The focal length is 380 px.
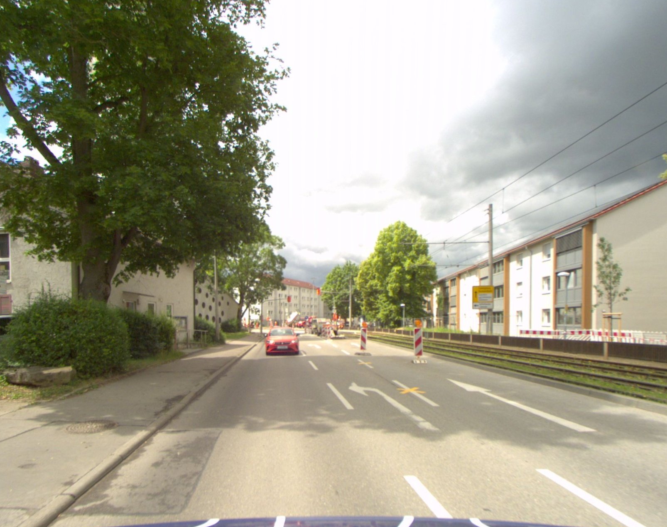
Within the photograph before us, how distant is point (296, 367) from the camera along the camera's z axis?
14.3 meters

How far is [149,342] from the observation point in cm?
1362

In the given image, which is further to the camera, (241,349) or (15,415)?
(241,349)

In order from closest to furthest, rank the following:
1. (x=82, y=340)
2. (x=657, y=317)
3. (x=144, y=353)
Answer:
(x=82, y=340)
(x=144, y=353)
(x=657, y=317)

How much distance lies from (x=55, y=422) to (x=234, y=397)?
3.72 m

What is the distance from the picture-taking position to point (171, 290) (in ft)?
73.9

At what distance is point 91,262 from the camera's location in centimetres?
1019

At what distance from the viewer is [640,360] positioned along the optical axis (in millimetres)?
14557

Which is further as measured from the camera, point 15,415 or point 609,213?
point 609,213

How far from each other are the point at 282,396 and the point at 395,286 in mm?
51735

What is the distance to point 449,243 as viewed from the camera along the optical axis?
30216 millimetres

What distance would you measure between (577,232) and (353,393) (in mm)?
25878

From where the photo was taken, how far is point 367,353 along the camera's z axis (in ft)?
65.1

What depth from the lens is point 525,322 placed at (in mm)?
36145

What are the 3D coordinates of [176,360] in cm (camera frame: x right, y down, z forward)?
(-648, 393, 1437)

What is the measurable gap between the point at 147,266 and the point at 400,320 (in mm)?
53469

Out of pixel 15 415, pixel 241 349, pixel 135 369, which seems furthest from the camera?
pixel 241 349

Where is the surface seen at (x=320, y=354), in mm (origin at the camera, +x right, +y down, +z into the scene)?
(-807, 5028, 20591)

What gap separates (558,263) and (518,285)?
767cm

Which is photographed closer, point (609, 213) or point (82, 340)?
point (82, 340)

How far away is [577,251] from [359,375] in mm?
23042

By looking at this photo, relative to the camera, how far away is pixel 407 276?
60.0m

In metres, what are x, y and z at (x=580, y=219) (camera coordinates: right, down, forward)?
(19.49, -3.18, 34.77)
